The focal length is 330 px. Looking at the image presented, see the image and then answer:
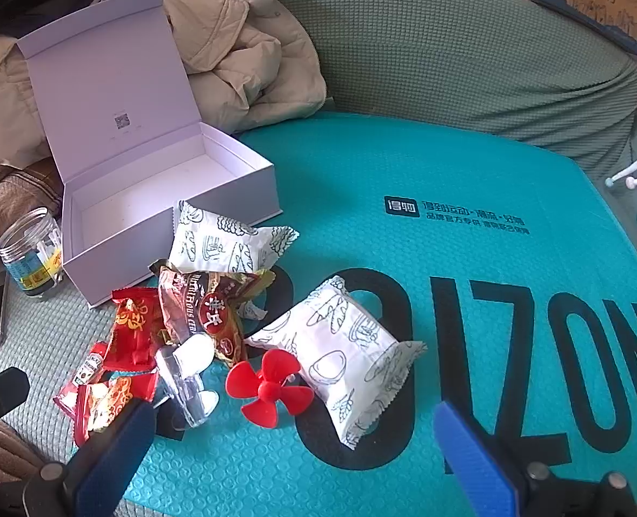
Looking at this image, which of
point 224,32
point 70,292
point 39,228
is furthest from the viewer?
point 224,32

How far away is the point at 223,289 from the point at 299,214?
170 mm

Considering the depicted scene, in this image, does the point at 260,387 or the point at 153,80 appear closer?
the point at 260,387

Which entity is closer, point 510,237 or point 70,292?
point 70,292

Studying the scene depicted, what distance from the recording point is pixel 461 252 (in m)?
0.321

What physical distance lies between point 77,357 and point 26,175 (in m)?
0.351

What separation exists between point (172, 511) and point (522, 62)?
0.794m

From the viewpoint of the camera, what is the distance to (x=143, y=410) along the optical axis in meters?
0.089

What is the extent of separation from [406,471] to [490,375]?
0.102 m

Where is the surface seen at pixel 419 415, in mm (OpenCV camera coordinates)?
(72, 105, 202)

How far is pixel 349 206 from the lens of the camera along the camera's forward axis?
37.2cm

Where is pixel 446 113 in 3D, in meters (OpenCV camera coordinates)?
(0.255, -0.294, 0.584)

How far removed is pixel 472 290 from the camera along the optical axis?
28.4 centimetres

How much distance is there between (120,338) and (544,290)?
1.282ft

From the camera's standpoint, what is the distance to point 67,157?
0.354 m

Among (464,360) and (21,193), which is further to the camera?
(21,193)

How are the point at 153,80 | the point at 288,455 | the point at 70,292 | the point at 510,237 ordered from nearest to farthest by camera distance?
the point at 288,455 → the point at 70,292 → the point at 510,237 → the point at 153,80

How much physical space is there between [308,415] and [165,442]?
0.330 ft

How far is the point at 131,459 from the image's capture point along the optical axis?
0.075 metres

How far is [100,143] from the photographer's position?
37.7cm

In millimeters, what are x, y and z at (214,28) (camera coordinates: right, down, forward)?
(-173, -425, 475)

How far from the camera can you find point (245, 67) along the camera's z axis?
473mm

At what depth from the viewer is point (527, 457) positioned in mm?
171
